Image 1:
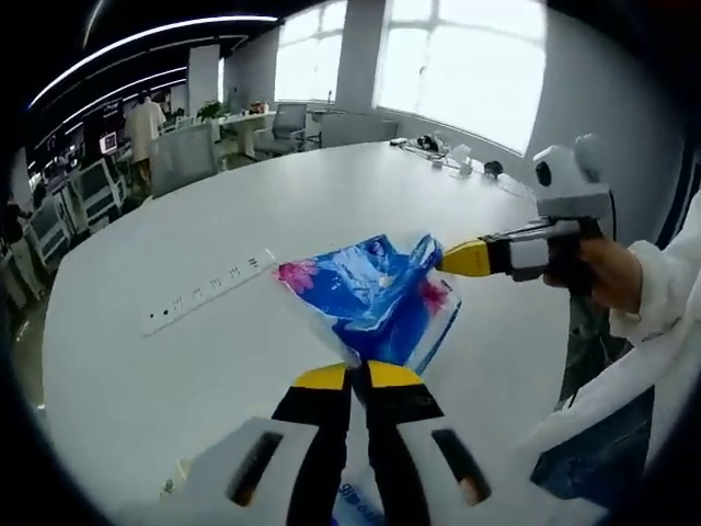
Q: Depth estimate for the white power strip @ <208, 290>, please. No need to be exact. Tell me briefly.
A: I'd estimate 34 centimeters.
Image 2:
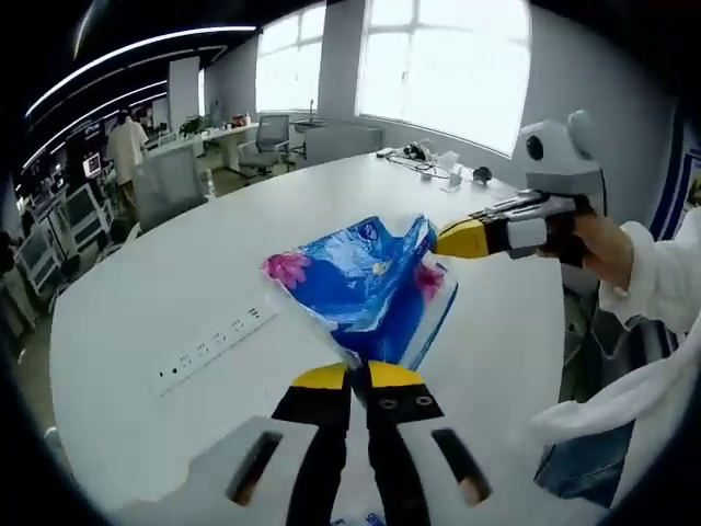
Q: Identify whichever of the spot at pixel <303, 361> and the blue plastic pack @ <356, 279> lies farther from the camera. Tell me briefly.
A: The spot at pixel <303, 361> lies farther out.
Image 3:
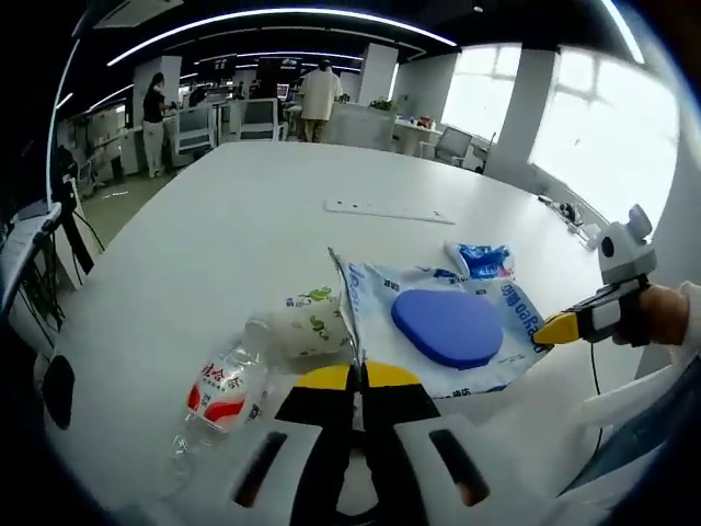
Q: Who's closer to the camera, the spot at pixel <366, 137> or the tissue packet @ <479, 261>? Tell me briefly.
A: Going with the tissue packet @ <479, 261>.
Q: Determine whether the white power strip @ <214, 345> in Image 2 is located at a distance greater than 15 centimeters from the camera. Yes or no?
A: yes
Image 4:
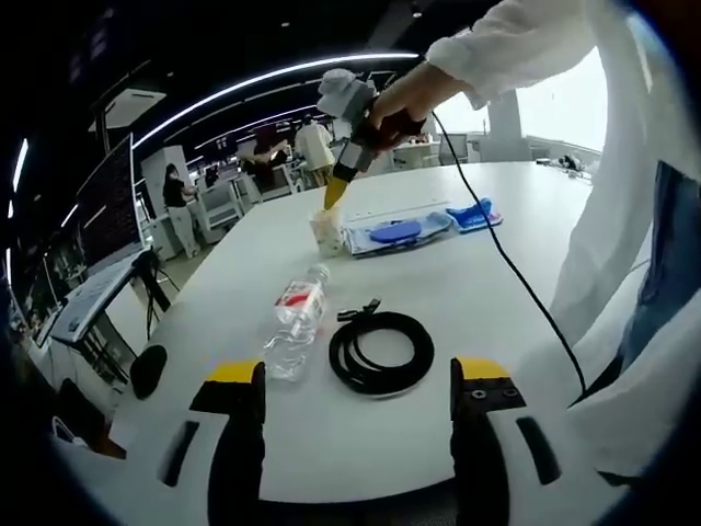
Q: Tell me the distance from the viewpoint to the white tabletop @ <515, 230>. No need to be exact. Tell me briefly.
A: Maybe 40 centimeters.
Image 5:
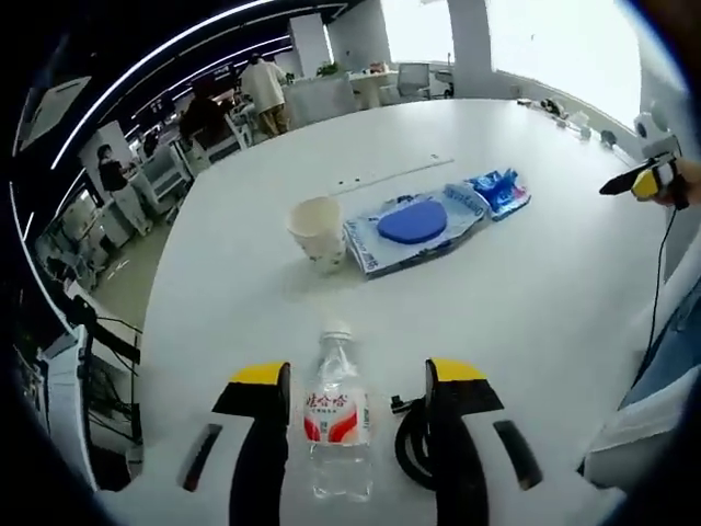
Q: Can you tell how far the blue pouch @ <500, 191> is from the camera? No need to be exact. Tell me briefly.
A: I'd say 34 centimeters.
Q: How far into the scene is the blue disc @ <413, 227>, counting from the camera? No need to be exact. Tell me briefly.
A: 31 centimeters from the camera.
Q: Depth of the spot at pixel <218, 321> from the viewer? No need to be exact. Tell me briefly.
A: 28 centimeters or so.
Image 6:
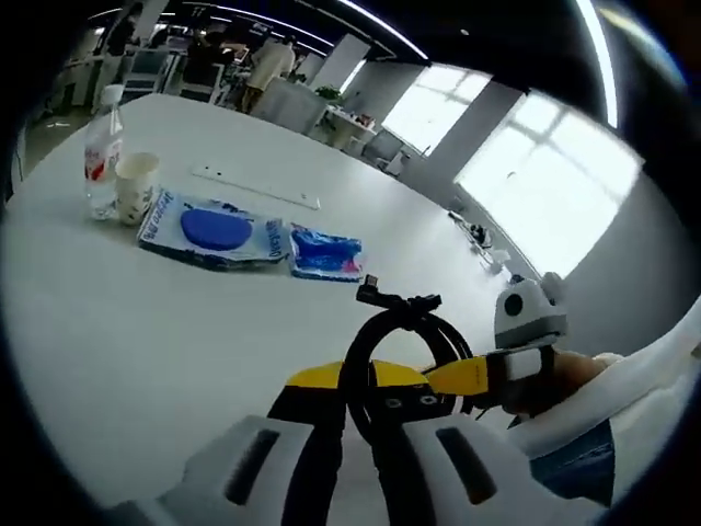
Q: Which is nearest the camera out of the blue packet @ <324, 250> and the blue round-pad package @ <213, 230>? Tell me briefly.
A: The blue round-pad package.
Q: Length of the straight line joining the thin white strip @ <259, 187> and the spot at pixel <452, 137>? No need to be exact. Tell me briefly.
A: My estimate is 304 centimeters.
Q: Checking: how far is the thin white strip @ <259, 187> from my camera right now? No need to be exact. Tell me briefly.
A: It's about 42 centimeters away.
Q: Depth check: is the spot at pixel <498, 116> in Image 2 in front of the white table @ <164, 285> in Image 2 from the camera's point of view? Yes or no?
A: no
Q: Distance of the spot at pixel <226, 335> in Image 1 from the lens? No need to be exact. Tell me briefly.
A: About 29 centimeters.
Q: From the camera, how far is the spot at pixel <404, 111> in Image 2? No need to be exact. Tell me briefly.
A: Roughly 195 centimeters from the viewpoint.
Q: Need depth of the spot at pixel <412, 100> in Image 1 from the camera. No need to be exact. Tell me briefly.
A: It's roughly 194 centimeters from the lens.
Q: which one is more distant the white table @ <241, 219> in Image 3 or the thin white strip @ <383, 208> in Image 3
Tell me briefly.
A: That's the thin white strip.
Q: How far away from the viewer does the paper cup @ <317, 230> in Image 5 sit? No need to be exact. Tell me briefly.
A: I'd say 25 centimeters.
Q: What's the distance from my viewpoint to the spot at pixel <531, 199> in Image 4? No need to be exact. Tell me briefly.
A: Estimated at 54 centimeters.
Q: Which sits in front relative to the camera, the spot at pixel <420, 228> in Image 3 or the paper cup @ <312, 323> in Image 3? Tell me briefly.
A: The paper cup @ <312, 323> in Image 3 is nearer.
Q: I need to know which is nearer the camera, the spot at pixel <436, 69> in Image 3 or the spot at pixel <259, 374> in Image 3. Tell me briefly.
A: It looks like the spot at pixel <259, 374> in Image 3 is nearer.
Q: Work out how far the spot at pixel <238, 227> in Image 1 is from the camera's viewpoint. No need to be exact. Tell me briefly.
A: 48 centimeters from the camera.
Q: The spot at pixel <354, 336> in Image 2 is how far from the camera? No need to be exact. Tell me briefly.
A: Maybe 11 centimeters.
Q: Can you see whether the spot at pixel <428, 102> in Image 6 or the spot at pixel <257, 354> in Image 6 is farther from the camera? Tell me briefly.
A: The spot at pixel <428, 102> in Image 6, it's more distant.
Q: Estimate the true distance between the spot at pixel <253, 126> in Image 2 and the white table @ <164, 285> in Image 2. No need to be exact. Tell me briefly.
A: About 299 centimeters apart.
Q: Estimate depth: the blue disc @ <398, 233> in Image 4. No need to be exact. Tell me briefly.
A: Approximately 45 centimeters.
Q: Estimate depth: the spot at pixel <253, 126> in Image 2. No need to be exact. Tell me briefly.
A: It's about 252 centimeters away.
